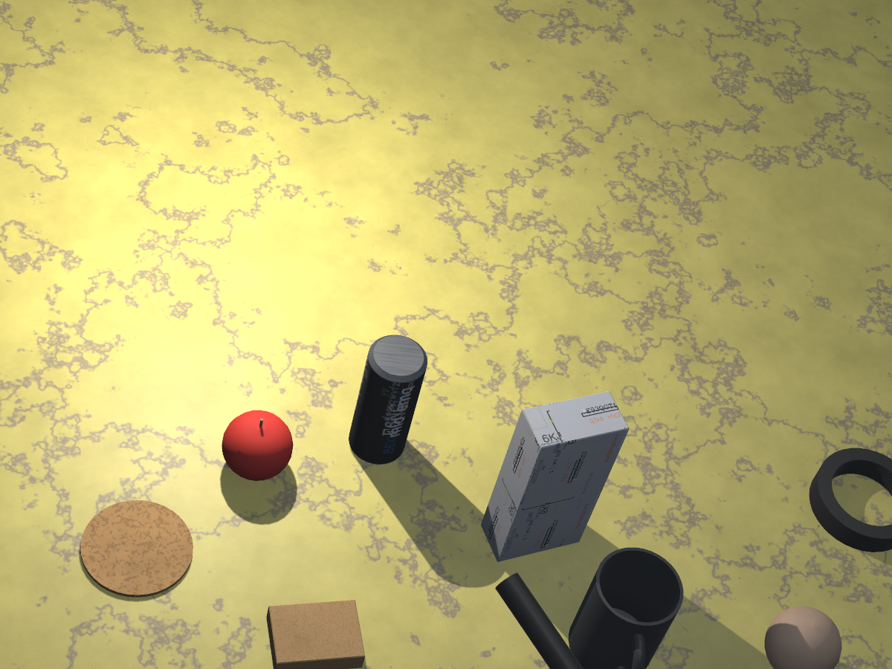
The estimated depth of the coaster at (136, 548) from the camera is 1.5 m.
The box at (315, 635) has a depth from the camera of 1.5 m.
A string stretched from the ball at (803, 640) to the box at (315, 635) would measure 0.4 m.
The spot at (574, 260) appears at a camera distance of 1.8 m.
